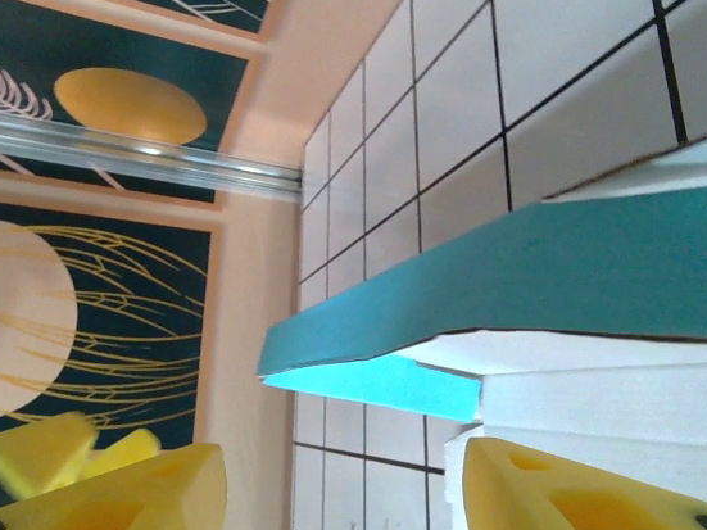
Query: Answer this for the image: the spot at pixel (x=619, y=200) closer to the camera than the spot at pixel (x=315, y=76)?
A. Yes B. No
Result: A
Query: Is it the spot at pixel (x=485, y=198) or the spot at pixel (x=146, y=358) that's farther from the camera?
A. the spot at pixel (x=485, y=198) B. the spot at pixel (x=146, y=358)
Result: B
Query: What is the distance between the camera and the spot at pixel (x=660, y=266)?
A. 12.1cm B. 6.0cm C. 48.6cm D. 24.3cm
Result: B
